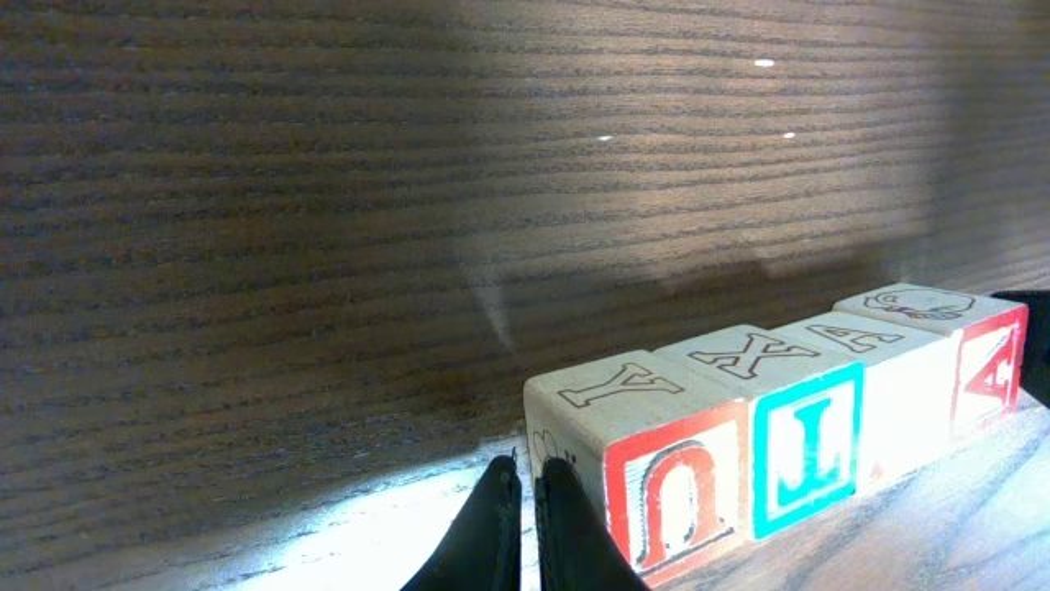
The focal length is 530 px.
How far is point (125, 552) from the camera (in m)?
0.08
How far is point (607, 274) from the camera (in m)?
0.11
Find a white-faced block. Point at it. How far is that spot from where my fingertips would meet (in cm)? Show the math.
Where the fingertips would meet: at (523, 485), depth ≈ 9.5 cm
White-faced block: at (799, 380), depth ≈ 9.5 cm
Forward = object depth − fingertip depth = 9.5 − 9.5 = 0.0 cm
Right of the fingertips ≈ 5.0 cm
Down from the fingertips ≈ -1.9 cm
Straight-line distance = √(forward² + right² + down²) = √(0.0² + 5.0² + (-1.9)²) = 5.3 cm
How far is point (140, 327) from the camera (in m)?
0.08
